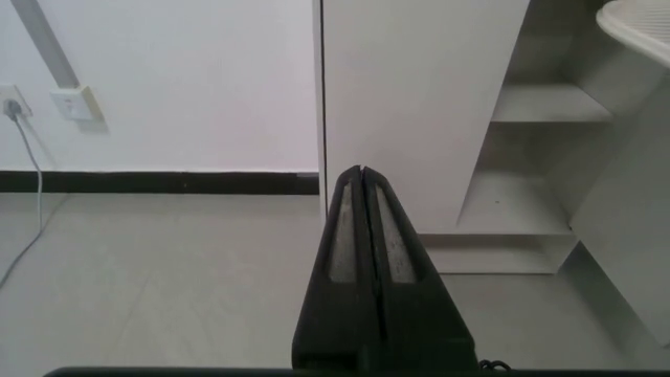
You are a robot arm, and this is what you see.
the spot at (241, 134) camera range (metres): 0.755
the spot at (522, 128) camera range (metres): 0.741
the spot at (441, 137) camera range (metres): 0.483
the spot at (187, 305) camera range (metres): 0.643
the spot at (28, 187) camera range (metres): 0.837
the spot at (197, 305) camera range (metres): 0.643
